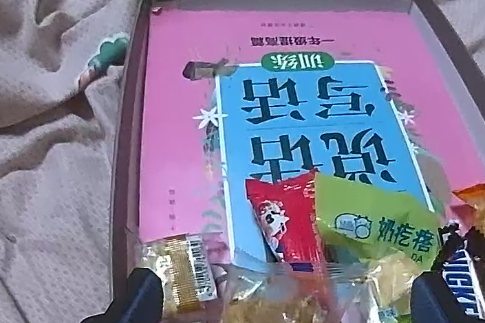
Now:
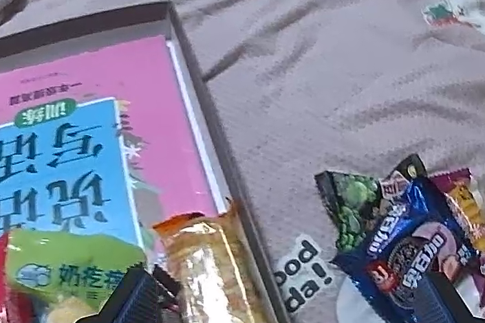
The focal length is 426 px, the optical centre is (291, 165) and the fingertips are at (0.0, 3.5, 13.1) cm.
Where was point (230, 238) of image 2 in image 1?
out of view
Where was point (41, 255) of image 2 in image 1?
[356, 206]
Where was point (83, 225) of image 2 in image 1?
[370, 181]
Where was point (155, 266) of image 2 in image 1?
[469, 229]
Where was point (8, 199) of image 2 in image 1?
[273, 143]
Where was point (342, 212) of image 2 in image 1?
out of view
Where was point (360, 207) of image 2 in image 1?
out of view
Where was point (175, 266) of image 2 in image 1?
out of view
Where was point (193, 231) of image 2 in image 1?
out of view
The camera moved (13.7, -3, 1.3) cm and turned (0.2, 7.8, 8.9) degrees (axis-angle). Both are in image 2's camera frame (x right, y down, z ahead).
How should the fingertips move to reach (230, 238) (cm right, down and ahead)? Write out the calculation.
Match in image 1: out of view, so can't triangulate
Depth ≈ 21.2 cm
Right of the camera = (x - centre x) · depth / focal length = (230 - 291) · 21.2 / 426 = -3.0 cm
Down from the camera = (y - centre y) · depth / focal length = (238 - 165) · 21.2 / 426 = 3.6 cm
Offset = (right, down, depth) - fingertips = (-3.0, 3.6, 21.2) - (0.0, 3.5, 13.1) = (-3.0, 0.1, 8.1) cm
Is that point where the fingertips would close? no
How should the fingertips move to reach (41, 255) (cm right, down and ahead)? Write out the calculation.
Match in image 1: (356, 206)
Lens distortion: too large to triangulate
Depth ≈ 19.1 cm
Right of the camera ≈ -13.0 cm
Down from the camera ≈ 4.7 cm
Offset = (right, down, depth) - fingertips = (-13.0, 4.7, 19.1) - (0.0, 3.5, 13.1) = (-13.0, 1.2, 6.0) cm
Is that point where the fingertips would close? no
